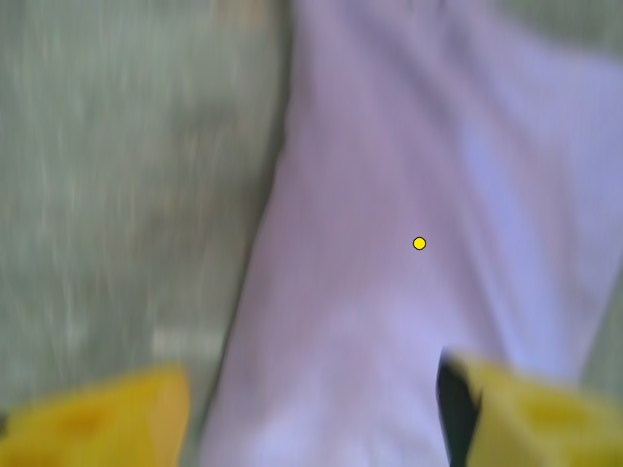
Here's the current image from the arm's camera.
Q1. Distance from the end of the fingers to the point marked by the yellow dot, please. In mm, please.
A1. 124

